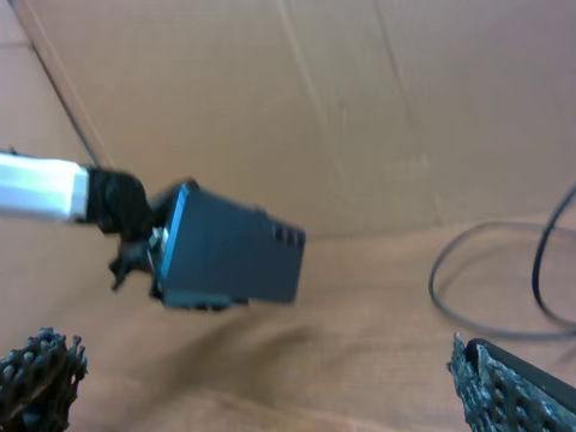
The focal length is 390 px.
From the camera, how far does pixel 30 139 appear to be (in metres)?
0.974

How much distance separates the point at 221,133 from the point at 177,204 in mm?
515

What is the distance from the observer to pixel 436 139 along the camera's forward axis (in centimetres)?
58.0

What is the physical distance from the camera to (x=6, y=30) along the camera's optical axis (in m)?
0.963

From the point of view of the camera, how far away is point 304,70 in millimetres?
626

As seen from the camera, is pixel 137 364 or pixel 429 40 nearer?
pixel 429 40

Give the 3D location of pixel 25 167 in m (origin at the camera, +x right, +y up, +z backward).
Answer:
(-0.238, 0.044, -0.343)

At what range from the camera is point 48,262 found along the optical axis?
3.169 ft

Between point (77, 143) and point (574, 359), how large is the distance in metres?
1.164

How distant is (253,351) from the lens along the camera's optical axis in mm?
503

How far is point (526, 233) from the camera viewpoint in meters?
0.522

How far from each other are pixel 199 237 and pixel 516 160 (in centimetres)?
46.3

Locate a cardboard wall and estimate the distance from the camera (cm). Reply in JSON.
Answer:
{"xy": [373, 108], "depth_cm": 60.1}

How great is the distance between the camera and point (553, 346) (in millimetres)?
346

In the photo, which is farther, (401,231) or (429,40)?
(401,231)

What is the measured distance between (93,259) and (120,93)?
1.559ft

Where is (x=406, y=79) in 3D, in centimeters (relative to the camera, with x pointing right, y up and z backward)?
(16.9, 19.5, -56.1)

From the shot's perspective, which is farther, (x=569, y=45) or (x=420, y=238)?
(x=420, y=238)
